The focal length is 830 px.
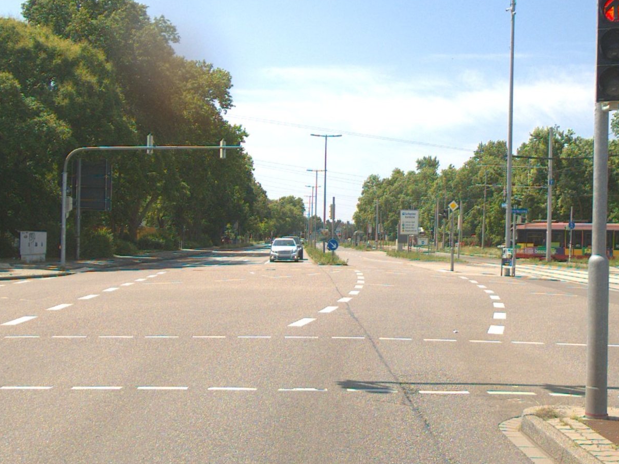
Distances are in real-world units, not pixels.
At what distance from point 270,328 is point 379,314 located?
3.52 m

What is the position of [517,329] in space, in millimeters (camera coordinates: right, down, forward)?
(3636, 1631, 14505)

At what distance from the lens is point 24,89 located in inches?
1600

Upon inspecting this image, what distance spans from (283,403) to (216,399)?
0.69 metres

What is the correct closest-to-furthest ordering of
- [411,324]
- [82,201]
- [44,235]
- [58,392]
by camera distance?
[58,392] < [411,324] < [44,235] < [82,201]

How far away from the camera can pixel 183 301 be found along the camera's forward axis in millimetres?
19358

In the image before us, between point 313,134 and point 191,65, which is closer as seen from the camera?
point 313,134

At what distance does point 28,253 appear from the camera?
40160 mm

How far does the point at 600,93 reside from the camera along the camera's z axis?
6.29 m

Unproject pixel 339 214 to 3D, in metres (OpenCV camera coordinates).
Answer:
(1.66, -0.93, 46.04)

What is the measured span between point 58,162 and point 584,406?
36.6 meters

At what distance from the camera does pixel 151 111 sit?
48928 millimetres

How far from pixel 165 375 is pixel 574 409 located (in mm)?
4391

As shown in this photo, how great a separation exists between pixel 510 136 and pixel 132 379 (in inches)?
1282

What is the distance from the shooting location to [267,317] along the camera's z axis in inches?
620

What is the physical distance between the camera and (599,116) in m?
6.42

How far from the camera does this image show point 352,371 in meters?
9.42

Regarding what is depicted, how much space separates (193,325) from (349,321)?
9.34ft

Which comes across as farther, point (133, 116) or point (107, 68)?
point (133, 116)

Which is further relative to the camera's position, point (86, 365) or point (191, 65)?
point (191, 65)

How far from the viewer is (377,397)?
7923 mm

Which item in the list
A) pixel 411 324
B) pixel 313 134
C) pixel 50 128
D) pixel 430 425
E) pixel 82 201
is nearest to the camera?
pixel 430 425

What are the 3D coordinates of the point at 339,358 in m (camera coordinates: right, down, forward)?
(0.39, 1.53, 10.50)
